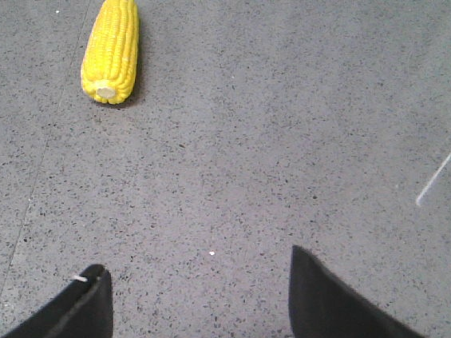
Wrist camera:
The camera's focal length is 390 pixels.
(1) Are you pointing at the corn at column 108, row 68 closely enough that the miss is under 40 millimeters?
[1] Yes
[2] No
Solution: 2
